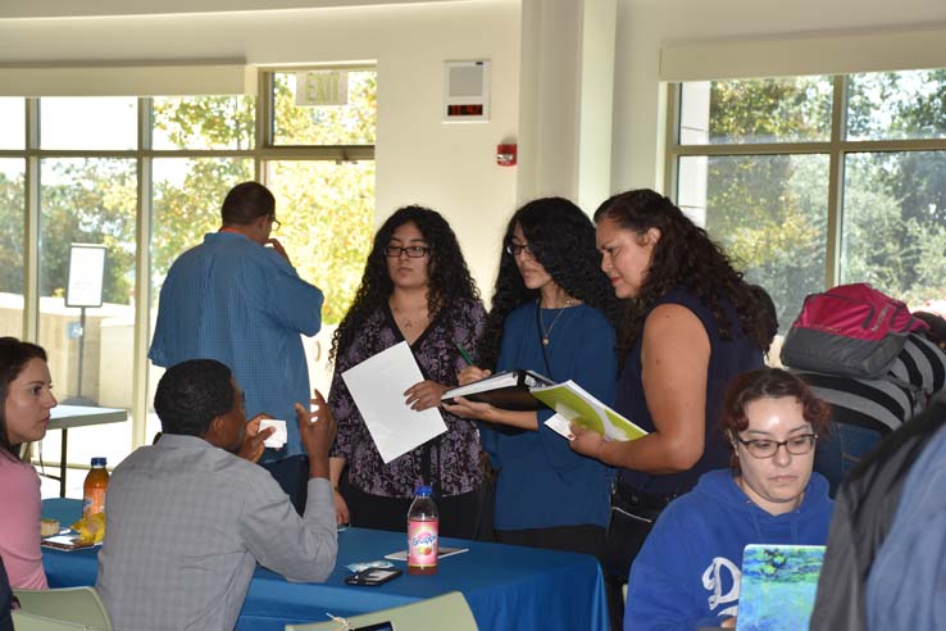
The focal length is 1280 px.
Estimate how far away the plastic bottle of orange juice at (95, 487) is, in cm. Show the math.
Opposite edges: (99, 457), (91, 516)
Actual span ≈ 17.0 cm
Span in pixels = √((99 − 91)² + (516 − 457)²) = 60 px
Depth = focal length × actual span ÷ span in pixels = 1280 × 17.0 ÷ 60 = 362.7 cm
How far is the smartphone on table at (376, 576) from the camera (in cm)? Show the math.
Opposite edges: (346, 577), (399, 576)
Actual span ≈ 12.4 cm
Span in pixels = √((399 − 346)² + (577 − 576)²) = 53 px
Depth = focal length × actual span ÷ span in pixels = 1280 × 12.4 ÷ 53 = 299.5 cm
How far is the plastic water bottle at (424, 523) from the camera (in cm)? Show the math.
Opposite edges: (423, 484), (422, 574)
Actual span ≈ 21.8 cm
Span in pixels = √((423 − 422)² + (574 − 484)²) = 90 px
Depth = focal length × actual span ÷ span in pixels = 1280 × 21.8 ÷ 90 = 310.0 cm
